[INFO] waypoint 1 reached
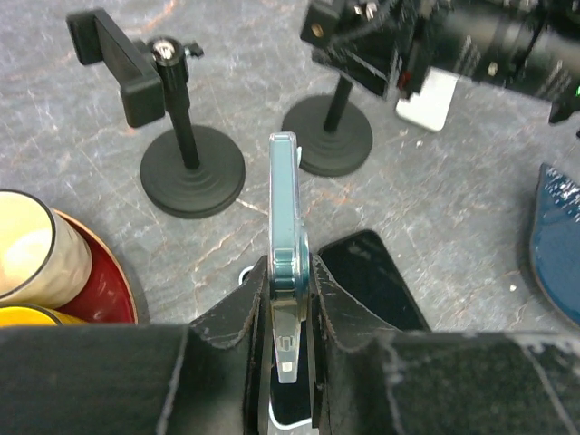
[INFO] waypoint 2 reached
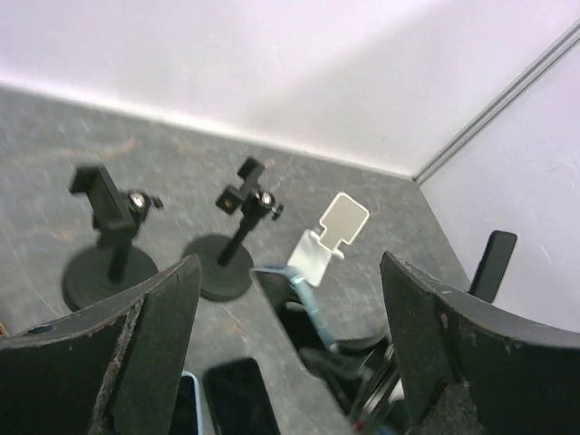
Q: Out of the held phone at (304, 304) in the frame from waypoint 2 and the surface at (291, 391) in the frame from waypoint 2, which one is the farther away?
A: the surface at (291, 391) in the frame from waypoint 2
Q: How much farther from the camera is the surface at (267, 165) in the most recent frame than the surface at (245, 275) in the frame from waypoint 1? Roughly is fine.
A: 379 millimeters
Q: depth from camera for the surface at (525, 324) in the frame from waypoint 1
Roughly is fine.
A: 386 millimeters
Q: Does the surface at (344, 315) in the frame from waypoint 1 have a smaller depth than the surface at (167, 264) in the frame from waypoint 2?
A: yes
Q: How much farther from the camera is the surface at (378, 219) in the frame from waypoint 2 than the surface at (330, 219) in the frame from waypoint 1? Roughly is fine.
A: 423 millimeters
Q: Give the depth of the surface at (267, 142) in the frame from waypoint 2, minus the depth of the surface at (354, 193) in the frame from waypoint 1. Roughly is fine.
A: 377 millimeters
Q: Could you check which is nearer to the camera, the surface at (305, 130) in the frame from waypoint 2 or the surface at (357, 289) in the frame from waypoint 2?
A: the surface at (357, 289) in the frame from waypoint 2
